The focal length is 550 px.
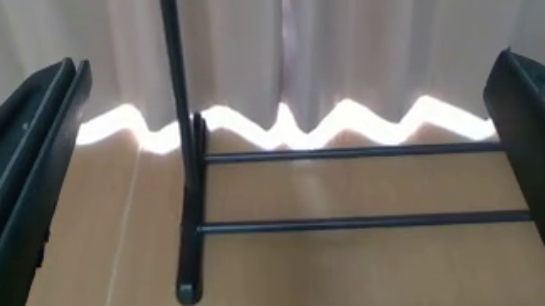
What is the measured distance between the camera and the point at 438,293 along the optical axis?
0.87 metres

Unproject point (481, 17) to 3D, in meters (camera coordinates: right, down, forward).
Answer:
(0.363, -0.238, 0.952)

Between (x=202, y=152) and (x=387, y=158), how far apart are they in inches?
13.86

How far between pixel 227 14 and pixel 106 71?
271 mm

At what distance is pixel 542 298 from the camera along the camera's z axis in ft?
2.84

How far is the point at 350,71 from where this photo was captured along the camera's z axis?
104.9 cm

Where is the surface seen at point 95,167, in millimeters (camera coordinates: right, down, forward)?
(-344, 25, 1052)

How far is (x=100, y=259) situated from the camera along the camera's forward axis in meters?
0.91

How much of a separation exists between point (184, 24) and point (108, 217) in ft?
1.21

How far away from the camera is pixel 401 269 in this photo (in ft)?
2.94

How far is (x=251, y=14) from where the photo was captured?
92.7 centimetres

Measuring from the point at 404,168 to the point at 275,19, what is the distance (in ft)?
1.22

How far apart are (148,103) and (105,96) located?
0.325 feet

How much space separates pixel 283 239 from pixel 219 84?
33.8 centimetres

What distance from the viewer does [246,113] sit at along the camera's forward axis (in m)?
1.10

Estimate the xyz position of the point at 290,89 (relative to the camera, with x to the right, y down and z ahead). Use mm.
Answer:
(31, -123, 1035)

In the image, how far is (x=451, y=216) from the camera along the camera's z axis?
0.96m

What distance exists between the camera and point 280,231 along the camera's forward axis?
944 millimetres
